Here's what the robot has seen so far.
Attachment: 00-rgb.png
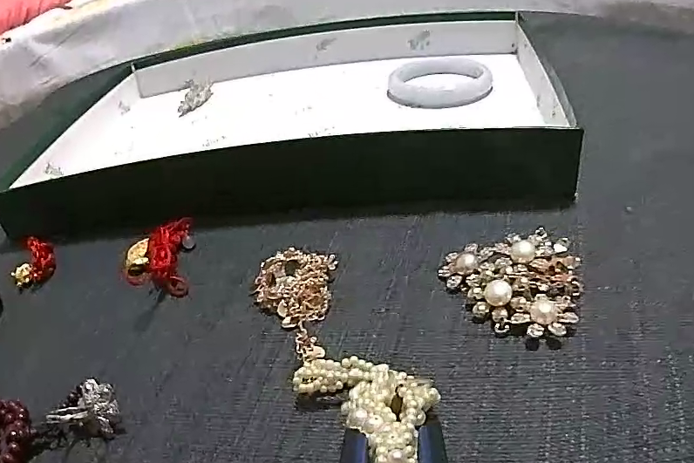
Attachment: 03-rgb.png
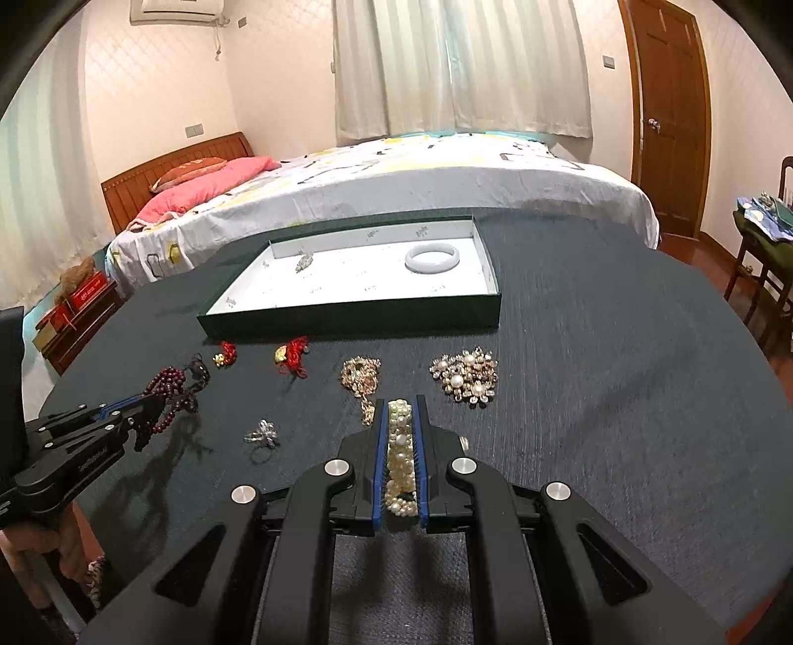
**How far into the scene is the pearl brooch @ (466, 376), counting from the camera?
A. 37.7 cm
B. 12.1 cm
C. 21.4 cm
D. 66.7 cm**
C

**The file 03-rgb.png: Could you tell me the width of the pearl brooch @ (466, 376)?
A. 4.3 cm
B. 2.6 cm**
A

